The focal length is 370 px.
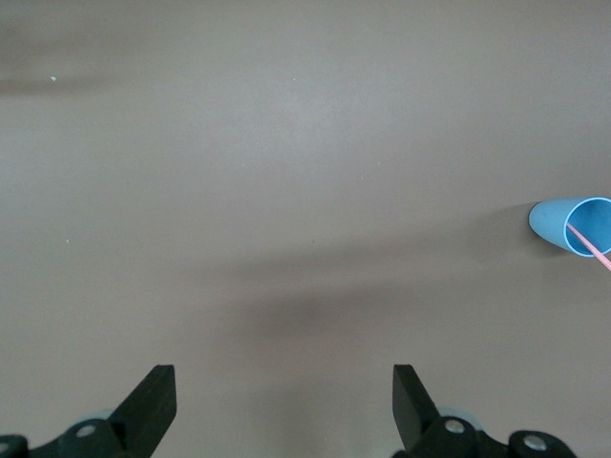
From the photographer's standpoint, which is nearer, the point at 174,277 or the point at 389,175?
the point at 389,175

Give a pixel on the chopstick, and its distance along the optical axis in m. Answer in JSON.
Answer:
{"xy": [591, 245], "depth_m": 0.485}

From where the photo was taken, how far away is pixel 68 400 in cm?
65.2

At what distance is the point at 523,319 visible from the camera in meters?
0.61

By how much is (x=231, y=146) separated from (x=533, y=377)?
2.081ft

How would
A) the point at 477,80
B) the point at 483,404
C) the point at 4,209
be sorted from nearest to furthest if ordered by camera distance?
the point at 477,80
the point at 4,209
the point at 483,404

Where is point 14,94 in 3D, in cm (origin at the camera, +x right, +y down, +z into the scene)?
(-43.7, -20.6, 54.6)

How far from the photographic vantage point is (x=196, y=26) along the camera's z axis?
0.53 meters

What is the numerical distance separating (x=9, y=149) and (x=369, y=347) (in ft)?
2.14

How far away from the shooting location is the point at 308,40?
0.53 m

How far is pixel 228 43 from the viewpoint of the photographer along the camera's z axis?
52.9 cm

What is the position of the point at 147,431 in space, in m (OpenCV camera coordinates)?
(-0.055, 0.068, 0.126)

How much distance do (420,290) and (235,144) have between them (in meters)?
0.37

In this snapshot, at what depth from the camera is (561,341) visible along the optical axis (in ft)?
2.02

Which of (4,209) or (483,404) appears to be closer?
(4,209)

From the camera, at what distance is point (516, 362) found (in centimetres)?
62.6

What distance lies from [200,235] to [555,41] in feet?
1.95

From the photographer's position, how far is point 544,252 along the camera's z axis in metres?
0.59
